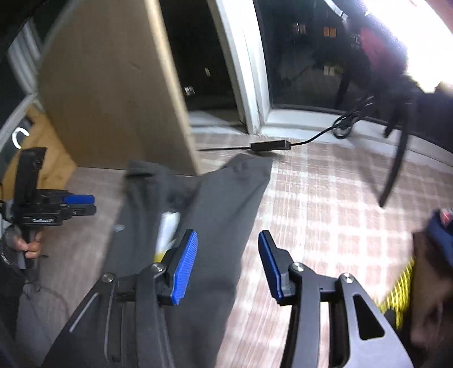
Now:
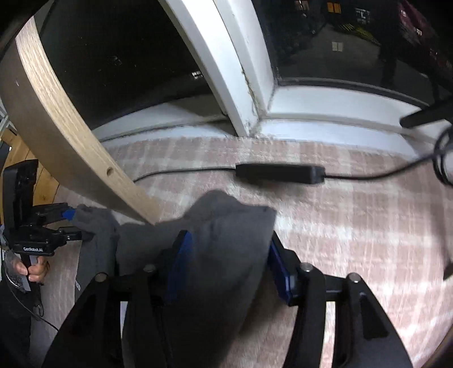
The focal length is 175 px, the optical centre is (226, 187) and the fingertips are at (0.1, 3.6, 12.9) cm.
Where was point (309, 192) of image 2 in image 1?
[285, 158]
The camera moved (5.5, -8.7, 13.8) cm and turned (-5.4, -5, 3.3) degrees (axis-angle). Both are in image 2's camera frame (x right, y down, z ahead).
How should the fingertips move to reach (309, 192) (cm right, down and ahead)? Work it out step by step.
In image 1: (285, 158)
Lens distortion: too large to triangulate
Depth by eye: about 14.8 cm
Right of the camera: about 7.7 cm
Down from the camera: about 0.5 cm
From the fingertips = (right, down, depth) - fingertips = (7.7, 0.5, 14.8) - (0.1, 3.6, 12.9) = (7.6, -3.1, 1.9) cm
Would closing now pinch that exact spot? no
